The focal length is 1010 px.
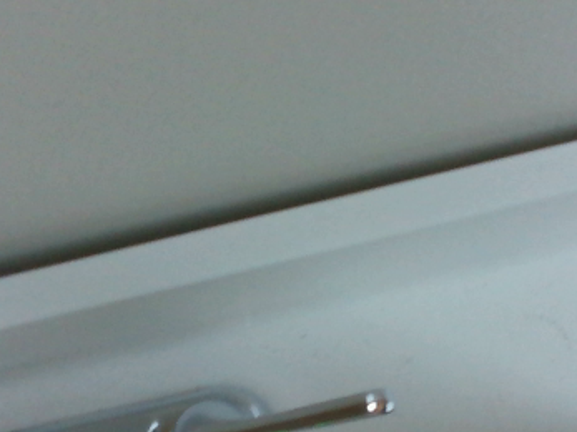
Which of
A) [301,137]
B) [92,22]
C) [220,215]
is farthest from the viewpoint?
[220,215]

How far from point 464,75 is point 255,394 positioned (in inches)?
6.27

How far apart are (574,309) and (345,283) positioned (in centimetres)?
9.2

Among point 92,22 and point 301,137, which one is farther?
point 301,137

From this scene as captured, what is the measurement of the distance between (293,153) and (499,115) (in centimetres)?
7.0

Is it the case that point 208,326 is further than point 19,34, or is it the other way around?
point 208,326

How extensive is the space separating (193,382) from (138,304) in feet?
0.173

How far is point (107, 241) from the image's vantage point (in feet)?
1.217

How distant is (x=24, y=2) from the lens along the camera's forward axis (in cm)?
24.3

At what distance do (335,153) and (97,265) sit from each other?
0.091m

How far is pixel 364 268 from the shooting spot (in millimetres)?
385

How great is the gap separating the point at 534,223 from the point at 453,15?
13.7 cm

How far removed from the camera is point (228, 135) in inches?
12.27

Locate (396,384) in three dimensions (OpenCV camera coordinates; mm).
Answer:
(43, 67, 393)

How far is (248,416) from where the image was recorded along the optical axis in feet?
1.226

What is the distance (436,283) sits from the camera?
402mm

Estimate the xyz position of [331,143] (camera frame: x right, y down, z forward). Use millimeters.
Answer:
(14, -24, 330)

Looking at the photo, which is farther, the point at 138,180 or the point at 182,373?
the point at 182,373

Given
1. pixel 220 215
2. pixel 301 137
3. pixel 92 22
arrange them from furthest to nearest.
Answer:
pixel 220 215, pixel 301 137, pixel 92 22

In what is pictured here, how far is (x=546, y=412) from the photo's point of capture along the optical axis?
388 mm

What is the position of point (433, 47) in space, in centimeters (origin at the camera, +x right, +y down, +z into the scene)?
(4.0, -4.7, 28.3)

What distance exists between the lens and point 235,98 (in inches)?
11.46

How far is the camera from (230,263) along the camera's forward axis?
1.143 ft
